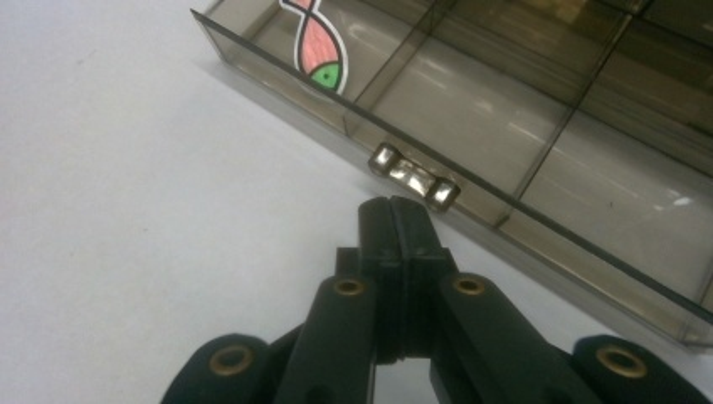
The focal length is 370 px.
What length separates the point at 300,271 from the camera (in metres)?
0.14

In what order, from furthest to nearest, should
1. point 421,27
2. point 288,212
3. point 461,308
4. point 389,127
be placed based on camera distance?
point 421,27, point 288,212, point 389,127, point 461,308

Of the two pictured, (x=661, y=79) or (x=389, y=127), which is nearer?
(x=389, y=127)

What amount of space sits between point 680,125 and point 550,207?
0.07m

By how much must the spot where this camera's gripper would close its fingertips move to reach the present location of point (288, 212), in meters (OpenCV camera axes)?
(-0.037, -0.002, 0.039)

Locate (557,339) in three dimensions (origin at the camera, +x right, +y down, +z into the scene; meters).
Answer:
(0.072, 0.049, 0.130)

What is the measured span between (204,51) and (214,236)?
97 mm

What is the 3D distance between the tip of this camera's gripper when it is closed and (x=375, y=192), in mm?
42

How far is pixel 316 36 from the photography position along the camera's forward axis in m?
0.18

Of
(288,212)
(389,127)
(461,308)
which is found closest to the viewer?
(461,308)

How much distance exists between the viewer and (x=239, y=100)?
0.17 meters

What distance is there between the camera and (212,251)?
0.486 ft

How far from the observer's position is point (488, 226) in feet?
0.47

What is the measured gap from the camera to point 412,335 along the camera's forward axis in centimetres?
7.5

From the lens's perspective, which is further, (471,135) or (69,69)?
(69,69)

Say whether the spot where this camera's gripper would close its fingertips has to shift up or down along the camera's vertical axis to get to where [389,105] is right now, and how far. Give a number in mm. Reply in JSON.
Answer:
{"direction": "up", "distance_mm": 50}

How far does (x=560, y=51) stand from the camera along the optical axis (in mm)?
169

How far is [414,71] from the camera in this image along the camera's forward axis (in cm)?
17.0

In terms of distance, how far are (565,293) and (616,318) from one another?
0.061ft

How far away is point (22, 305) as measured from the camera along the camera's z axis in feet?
0.48

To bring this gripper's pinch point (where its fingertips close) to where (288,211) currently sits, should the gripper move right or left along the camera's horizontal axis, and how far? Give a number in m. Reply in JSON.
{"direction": "left", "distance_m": 0.037}

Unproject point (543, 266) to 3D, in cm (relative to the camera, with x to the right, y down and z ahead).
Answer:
(7.2, 2.5, 13.8)

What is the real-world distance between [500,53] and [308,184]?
109mm

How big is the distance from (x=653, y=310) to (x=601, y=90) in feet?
0.31

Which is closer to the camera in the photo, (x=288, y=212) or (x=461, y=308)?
(x=461, y=308)

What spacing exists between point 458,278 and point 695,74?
0.563 ft

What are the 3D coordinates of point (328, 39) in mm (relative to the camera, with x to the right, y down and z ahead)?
(-13, -80, 179)
